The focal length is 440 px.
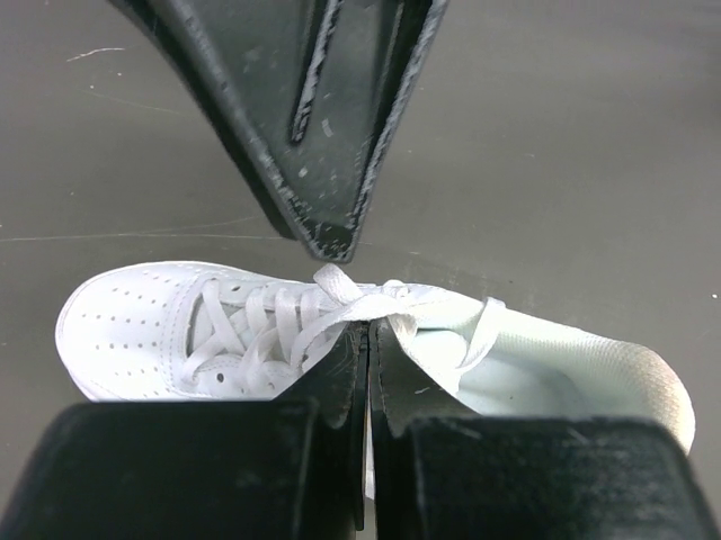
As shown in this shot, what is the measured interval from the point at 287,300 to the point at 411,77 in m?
0.10

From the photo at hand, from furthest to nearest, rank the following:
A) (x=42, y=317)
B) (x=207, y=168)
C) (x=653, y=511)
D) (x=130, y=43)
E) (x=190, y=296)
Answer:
1. (x=130, y=43)
2. (x=207, y=168)
3. (x=42, y=317)
4. (x=190, y=296)
5. (x=653, y=511)

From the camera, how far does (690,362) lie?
27.8 centimetres

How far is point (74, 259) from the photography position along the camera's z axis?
0.27 m

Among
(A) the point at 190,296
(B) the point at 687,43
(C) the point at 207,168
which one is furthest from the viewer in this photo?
(B) the point at 687,43

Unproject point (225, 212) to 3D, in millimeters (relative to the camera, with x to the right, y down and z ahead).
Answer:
(-93, -39, 291)

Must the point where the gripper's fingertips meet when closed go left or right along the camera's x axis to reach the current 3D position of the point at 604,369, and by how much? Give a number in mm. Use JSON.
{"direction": "right", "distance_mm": 95}

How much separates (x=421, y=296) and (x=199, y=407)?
0.14 meters

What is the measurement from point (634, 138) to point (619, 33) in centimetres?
10.8

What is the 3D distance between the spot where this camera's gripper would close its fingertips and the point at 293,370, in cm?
4.2

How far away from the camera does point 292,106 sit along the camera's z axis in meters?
0.10

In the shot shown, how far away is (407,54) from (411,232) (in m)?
0.20

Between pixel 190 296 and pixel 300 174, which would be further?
pixel 190 296

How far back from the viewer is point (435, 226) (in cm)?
29.8

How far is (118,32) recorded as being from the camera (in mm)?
336

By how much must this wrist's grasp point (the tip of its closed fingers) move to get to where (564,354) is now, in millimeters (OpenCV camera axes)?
(84, 17, 38)

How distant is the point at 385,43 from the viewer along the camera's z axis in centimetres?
10.6

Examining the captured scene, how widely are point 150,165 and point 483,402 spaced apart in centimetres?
26.2

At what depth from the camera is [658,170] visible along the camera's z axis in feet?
1.07

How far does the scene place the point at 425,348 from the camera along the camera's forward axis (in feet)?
0.55

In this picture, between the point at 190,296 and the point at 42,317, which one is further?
the point at 42,317

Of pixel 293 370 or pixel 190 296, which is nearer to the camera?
pixel 293 370

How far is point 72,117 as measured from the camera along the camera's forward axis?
30.8 cm

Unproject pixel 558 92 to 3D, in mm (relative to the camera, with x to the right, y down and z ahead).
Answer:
(151, -140, 344)

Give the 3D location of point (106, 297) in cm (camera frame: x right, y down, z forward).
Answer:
(-12.6, 1.3, 21.2)

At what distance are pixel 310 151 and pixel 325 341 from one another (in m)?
0.08

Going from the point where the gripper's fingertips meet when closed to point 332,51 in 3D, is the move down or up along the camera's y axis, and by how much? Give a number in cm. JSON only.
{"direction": "up", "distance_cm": 7.1}
